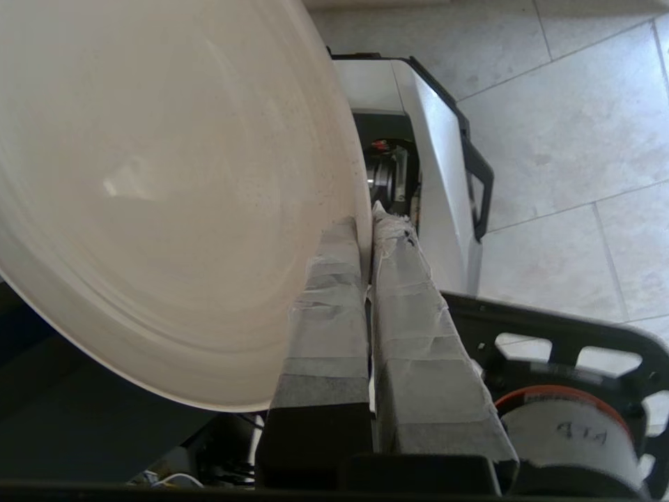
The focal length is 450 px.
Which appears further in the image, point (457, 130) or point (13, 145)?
point (457, 130)

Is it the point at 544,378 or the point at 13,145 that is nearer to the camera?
the point at 13,145

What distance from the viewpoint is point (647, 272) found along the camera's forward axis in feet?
3.56

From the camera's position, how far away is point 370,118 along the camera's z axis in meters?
0.90

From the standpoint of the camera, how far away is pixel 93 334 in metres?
0.21

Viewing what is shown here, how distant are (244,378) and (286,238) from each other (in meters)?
0.06

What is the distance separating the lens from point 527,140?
1050 millimetres

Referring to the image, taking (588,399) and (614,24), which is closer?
(588,399)

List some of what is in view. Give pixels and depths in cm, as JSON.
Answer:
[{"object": "round matte cream plate", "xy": [145, 203], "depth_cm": 20.0}]

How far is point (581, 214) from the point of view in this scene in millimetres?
1080

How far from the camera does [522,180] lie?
109.1cm

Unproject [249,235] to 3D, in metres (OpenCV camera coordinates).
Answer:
(-0.035, -0.006, 0.186)

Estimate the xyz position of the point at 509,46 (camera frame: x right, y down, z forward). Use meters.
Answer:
(0.381, -0.446, 0.984)

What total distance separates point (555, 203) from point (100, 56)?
43.75 inches

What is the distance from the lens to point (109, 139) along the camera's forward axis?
0.619 feet

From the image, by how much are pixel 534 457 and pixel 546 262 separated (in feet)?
3.32

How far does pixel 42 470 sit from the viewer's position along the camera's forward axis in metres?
0.27

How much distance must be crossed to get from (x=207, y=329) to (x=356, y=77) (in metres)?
0.78
